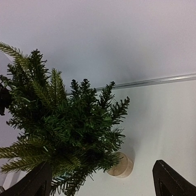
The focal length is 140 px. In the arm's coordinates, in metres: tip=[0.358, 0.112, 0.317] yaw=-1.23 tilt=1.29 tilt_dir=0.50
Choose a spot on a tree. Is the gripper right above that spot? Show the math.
Tree: at (57, 122)
Where the gripper would land: (162, 192)
Error right in the image ≈ -0.077 m
Error up in the image ≈ 0.077 m
Image right, in the arm's axes = (cos(yaw), sin(yaw)) = (cos(-1.23), sin(-1.23)) = (0.334, -0.942)
Image up, in the arm's axes = (-sin(yaw), cos(yaw)) = (0.942, 0.334)
Move = error right × image right + error up × image up = -0.077 × (0.334, -0.942) + 0.077 × (0.942, 0.334) = (0.047, 0.098) m
Target = tip + move = (0.358, 0.112) + (0.047, 0.098) = (0.405, 0.210) m
Distance to move = √(0.047² + 0.098²) = 0.109 m
Lined up (within 0.02 m)? 0.109 ≥ 0.02, so no
